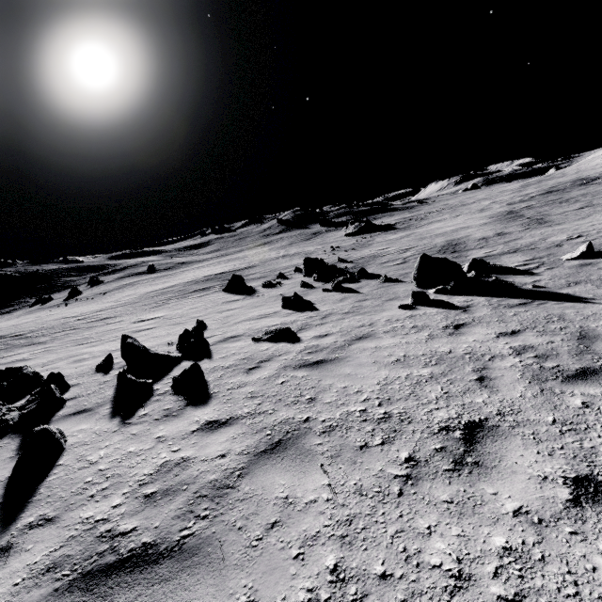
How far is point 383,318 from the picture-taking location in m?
8.72

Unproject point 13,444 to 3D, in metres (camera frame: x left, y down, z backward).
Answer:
(4.37, 2.18, -4.58)

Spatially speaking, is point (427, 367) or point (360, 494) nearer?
point (360, 494)

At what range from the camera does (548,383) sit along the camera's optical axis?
4129 mm

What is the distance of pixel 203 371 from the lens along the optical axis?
660 cm

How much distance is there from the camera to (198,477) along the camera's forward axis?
3293 mm

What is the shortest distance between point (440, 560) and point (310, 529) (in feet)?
3.21

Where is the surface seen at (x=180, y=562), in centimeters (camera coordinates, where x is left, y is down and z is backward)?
(95, 206, -238)

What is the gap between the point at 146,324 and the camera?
48.1 feet

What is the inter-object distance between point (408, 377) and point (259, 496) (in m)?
2.98

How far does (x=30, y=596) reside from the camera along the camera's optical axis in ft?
7.43

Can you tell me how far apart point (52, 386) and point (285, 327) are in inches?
202

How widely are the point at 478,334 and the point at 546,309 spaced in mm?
2332

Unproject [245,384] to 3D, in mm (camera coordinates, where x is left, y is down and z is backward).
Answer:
(1031, 1533, -5543)

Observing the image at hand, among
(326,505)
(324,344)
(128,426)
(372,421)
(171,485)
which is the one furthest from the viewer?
(324,344)

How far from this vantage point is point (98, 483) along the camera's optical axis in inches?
135

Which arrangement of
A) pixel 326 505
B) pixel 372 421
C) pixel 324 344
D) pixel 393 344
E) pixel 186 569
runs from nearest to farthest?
pixel 186 569, pixel 326 505, pixel 372 421, pixel 393 344, pixel 324 344

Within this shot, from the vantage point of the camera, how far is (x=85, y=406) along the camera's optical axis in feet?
18.4

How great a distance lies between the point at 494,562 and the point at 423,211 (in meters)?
74.0

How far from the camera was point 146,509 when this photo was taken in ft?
9.69

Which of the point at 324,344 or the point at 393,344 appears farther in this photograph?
the point at 324,344

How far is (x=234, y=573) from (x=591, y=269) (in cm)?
1311

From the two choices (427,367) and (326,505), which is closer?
(326,505)
